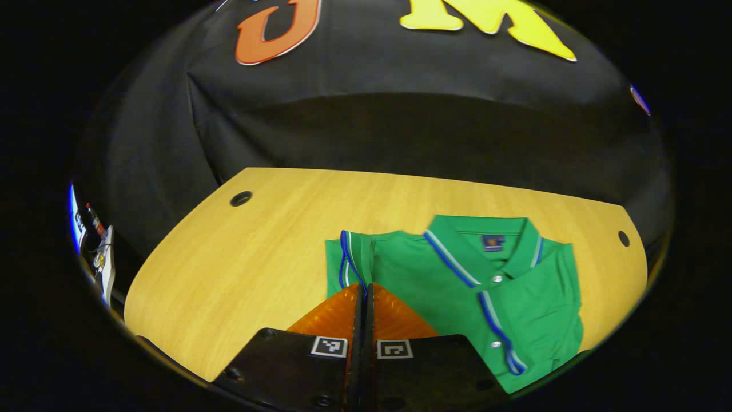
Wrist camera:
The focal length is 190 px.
### Not the pixel distance, the real one: how far is the surface at (x=397, y=324) from the surface at (x=255, y=304) (centimeters)? Tell me briefly.
My estimate is 18.0 centimeters.

### Using depth, how far is the surface at (x=327, y=310) from the surface at (x=353, y=339) (centimeters)? Tell me briefly.
Just about 3.5 centimeters.

### Which is nearer in depth, the surface at (x=241, y=225) or the surface at (x=353, y=339)? Tell me briefly.
the surface at (x=353, y=339)

### Determine the additional camera distance of the surface at (x=255, y=304) over the surface at (x=397, y=324). Report lengths in centimeters. Tell me briefly.
My estimate is 8.4 centimeters.

### distance camera the surface at (x=320, y=320)
Report lengths in centimeters. Tell me briefly.
7.9 centimeters or so.

### Work out how far the surface at (x=248, y=328) is from the camera's viewpoint. Report lengths in centimeters. Tell me briefly.
The depth is 13.3 centimeters.

### how far the surface at (x=320, y=320) from the surface at (x=241, y=225)
Report lengths in centimeters. Tell me briefly.
Around 29.5 centimeters, point to point.

### The surface at (x=327, y=310) is how far from the camera (centimeters)? Tell me briefly.
Its depth is about 9.2 centimeters.

